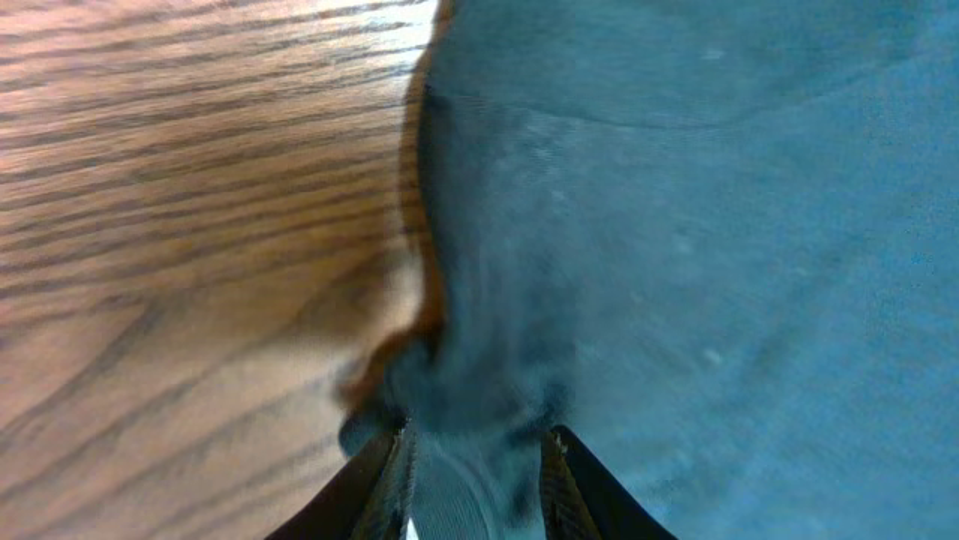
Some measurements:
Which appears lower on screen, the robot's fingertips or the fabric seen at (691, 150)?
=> the robot's fingertips
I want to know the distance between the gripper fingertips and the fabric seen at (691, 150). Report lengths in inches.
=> 3.3
